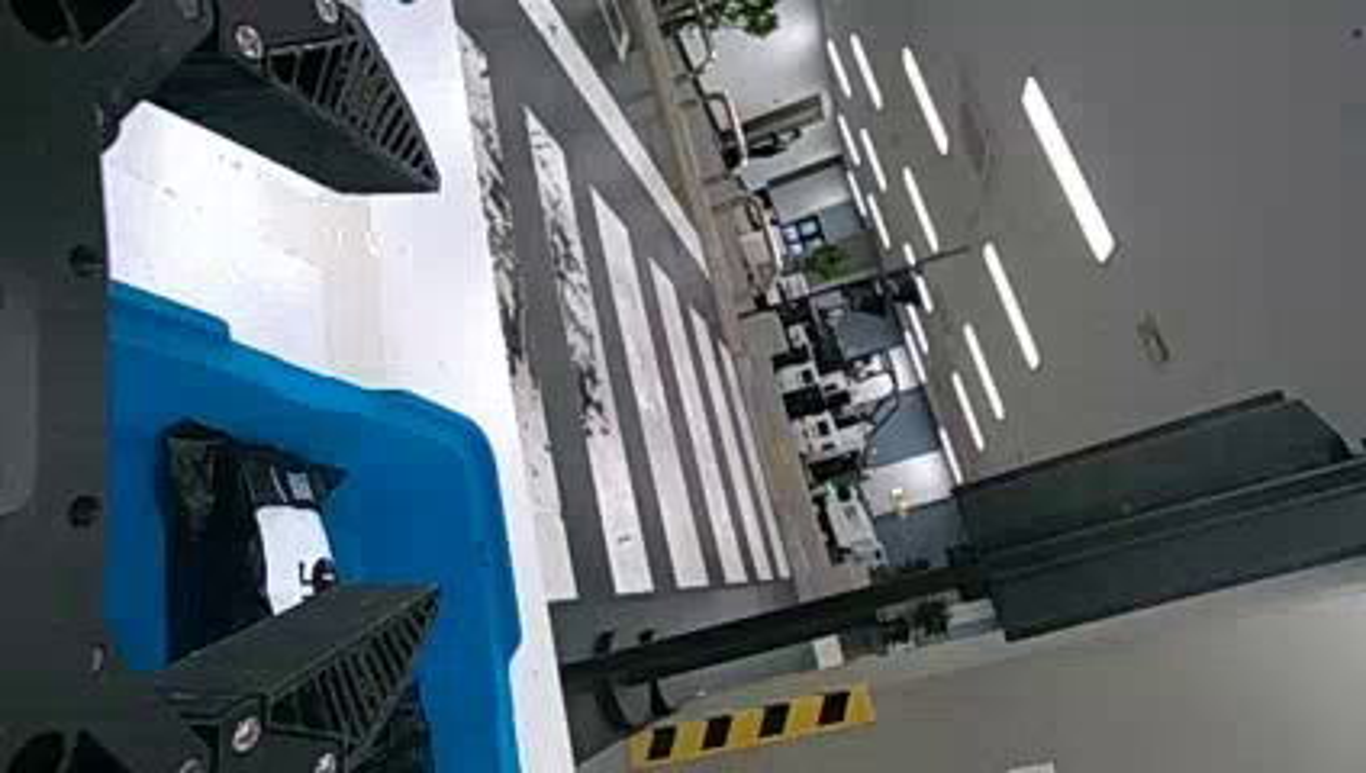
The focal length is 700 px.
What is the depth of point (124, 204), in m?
0.305
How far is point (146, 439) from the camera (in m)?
0.261
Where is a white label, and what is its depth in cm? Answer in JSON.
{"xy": [298, 549], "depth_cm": 27.0}
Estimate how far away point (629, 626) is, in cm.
260.7
